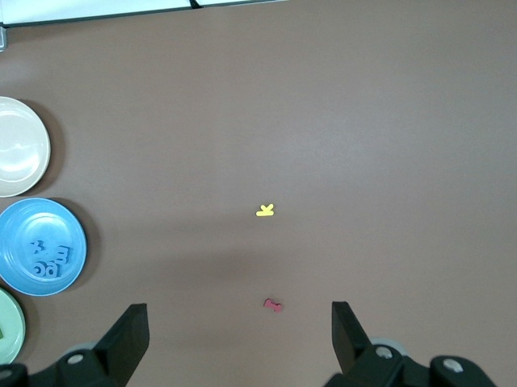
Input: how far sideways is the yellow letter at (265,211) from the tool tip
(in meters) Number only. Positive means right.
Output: +0.025
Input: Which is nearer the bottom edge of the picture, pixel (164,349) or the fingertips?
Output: pixel (164,349)
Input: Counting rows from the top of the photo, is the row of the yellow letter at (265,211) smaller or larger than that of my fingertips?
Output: smaller
